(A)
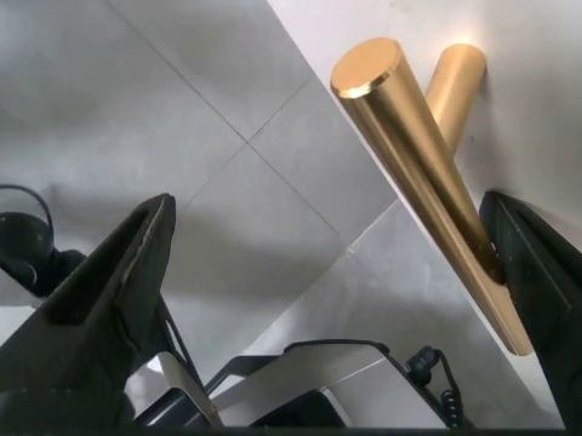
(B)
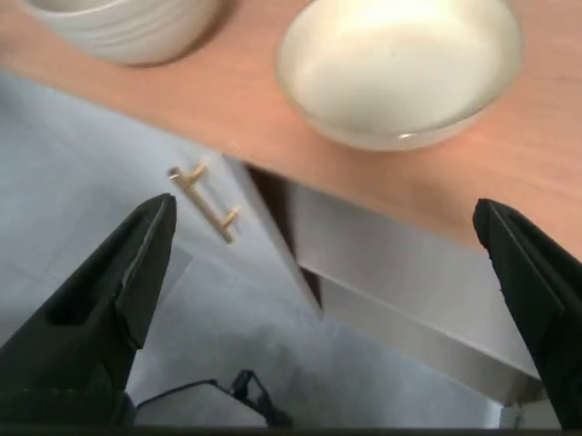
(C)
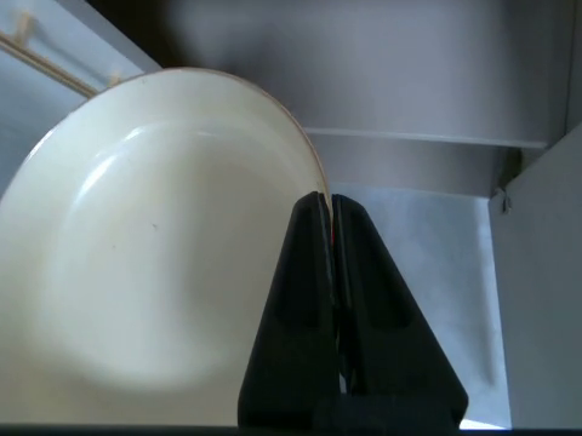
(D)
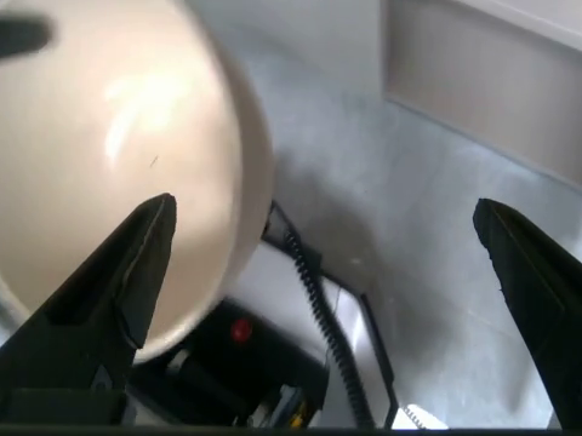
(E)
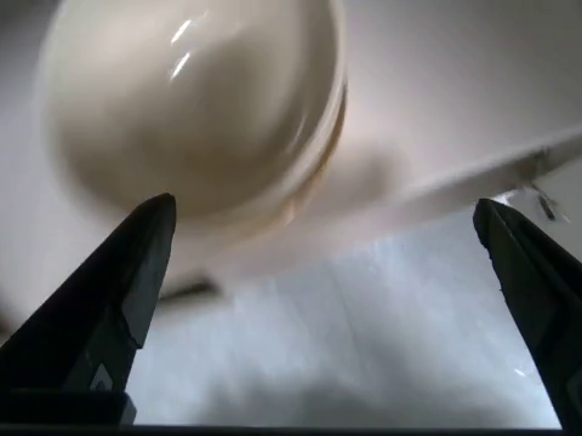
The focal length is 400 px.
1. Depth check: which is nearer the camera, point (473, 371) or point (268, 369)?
point (473, 371)
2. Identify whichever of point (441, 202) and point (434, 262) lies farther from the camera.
point (434, 262)
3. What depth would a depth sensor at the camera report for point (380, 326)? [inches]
24.7
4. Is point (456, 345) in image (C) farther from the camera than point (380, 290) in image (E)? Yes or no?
yes
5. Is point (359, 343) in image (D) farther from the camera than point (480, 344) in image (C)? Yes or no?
no
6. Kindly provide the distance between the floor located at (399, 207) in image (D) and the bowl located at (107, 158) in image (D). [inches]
23.9
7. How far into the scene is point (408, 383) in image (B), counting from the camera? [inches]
32.2
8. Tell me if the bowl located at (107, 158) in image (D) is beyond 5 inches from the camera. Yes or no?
yes
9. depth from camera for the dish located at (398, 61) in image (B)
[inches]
10.3
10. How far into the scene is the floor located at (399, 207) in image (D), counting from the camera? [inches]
29.5
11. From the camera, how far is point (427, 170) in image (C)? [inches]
29.0
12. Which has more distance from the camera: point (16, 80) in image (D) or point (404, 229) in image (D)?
point (404, 229) in image (D)
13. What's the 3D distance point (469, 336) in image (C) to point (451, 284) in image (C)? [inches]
4.1
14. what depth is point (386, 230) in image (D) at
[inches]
29.6
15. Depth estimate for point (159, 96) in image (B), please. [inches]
11.7
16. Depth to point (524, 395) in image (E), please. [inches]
21.8
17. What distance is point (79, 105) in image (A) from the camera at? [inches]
22.0
